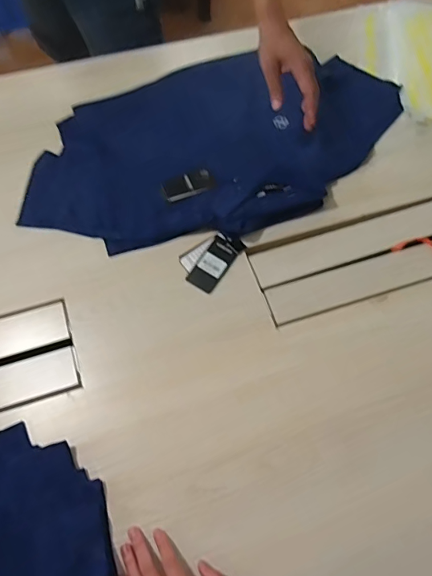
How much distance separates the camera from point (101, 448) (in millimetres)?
607

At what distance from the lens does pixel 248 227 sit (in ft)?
2.461

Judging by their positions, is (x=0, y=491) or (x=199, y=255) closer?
(x=0, y=491)

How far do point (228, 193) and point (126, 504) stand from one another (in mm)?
500

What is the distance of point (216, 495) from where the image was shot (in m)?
0.587

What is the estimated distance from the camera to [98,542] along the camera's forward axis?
1.751 feet

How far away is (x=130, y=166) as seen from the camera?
2.616 ft

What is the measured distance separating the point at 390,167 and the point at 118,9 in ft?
2.451

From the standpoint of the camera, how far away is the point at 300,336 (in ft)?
2.261

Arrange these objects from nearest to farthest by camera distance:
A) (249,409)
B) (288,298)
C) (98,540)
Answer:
(98,540)
(249,409)
(288,298)

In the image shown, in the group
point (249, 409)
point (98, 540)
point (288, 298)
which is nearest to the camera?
point (98, 540)

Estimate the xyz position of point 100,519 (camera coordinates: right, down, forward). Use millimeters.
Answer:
(-143, 287, 554)

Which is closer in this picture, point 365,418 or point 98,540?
point 98,540

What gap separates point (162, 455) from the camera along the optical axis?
0.610 metres

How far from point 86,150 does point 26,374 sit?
16.28 inches

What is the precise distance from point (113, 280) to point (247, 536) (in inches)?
16.12

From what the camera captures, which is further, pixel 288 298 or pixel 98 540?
pixel 288 298

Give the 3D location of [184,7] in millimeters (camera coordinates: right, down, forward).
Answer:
(-146, -1290, 2053)

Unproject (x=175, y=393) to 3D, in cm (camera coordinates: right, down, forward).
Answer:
(-5.8, 15.1, 64.1)

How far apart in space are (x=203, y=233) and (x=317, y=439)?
14.46 inches

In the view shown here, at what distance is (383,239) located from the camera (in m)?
0.755

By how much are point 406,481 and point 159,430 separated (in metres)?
0.355

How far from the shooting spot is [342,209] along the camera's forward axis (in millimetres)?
775
